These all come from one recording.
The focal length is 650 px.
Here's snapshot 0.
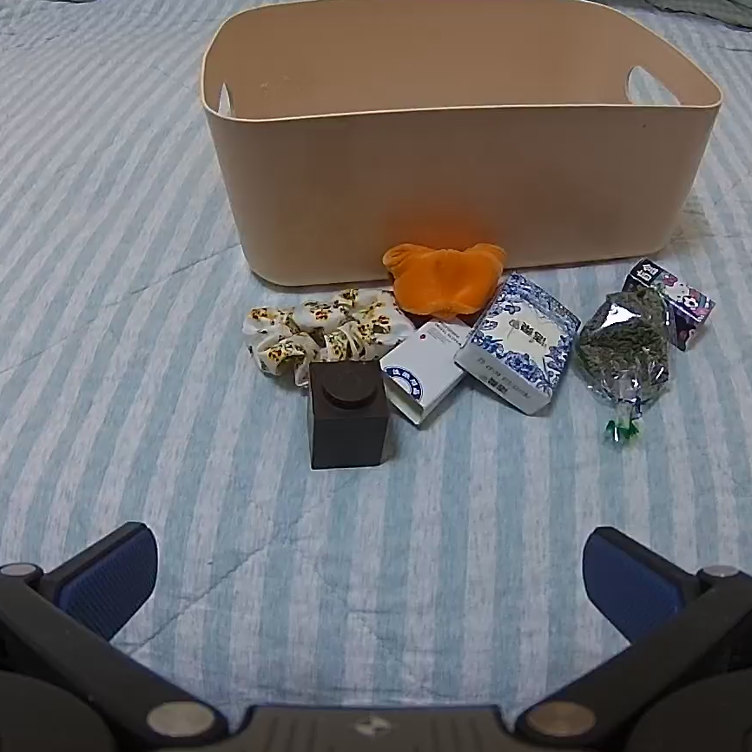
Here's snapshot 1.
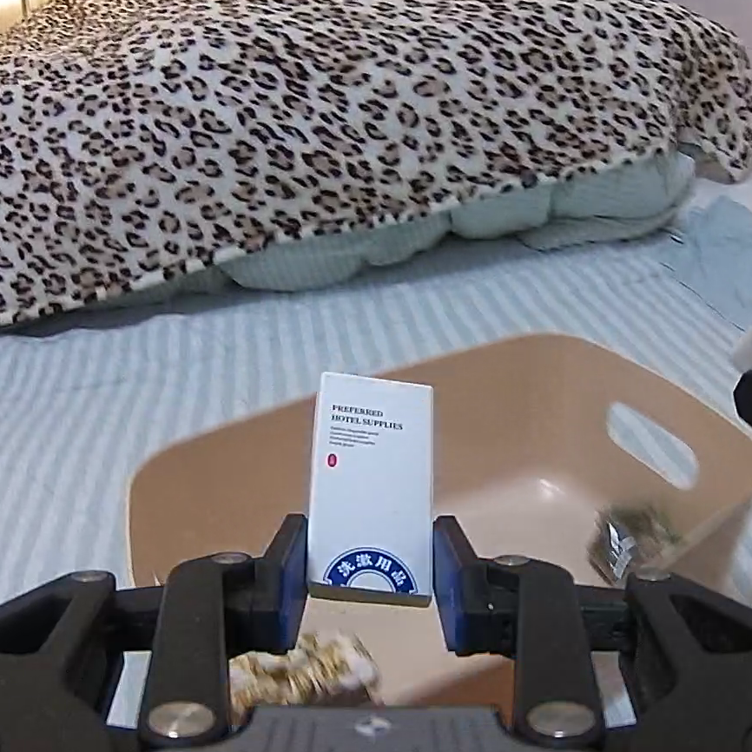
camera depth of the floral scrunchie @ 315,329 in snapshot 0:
32.8 centimeters
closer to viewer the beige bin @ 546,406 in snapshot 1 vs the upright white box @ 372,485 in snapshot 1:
The upright white box
